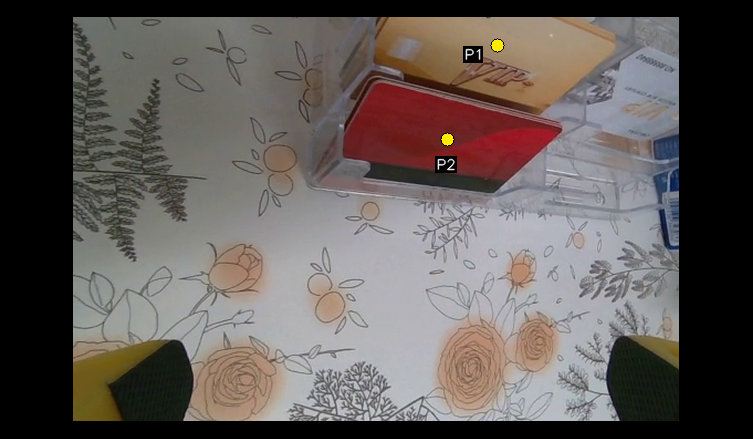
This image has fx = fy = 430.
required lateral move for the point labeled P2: right
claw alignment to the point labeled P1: right 3.4 cm, then up 5.6 cm
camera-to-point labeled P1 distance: 14.4 cm
